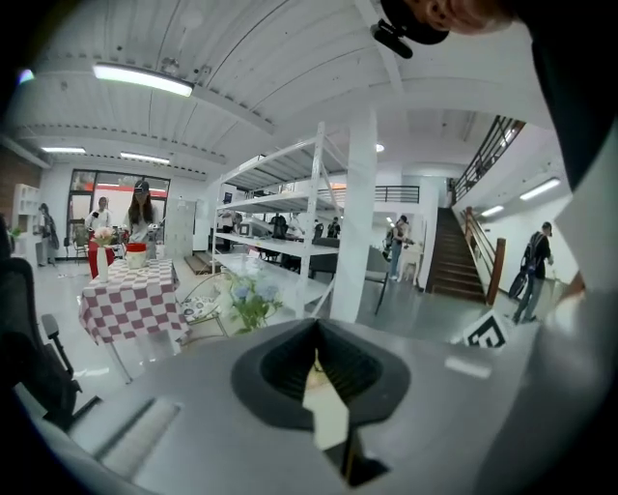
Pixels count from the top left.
- At what distance from the camera does the surface at 259,147 appear, in m? Roughly is fine.
- 2.3 m
- How far off is the surface at 284,296 from whoever took this picture, in m? Roughly is fine.
- 1.2 m
- If I drew a straight line from the surface at 366,160 to the surface at 238,289, how long would it be, in m? Roughly is fine.
- 1.4 m
- How far does the surface at 273,202 lie from the point of view of this shot, in m? Roughly is fine.
- 1.3 m
- quick q: the surface at 309,127 under 3 m from the cam? (Y/N)
- Y
- the surface at 238,289 vs the surface at 274,125, which is further away
- the surface at 274,125
- In three-dimensional space, how far apart are the surface at 274,125 and the surface at 259,147, in m? Roughly is fine.
- 0.5 m
- Distance of the surface at 366,160 from the lens, in m? Roughly is fine.
- 1.2 m
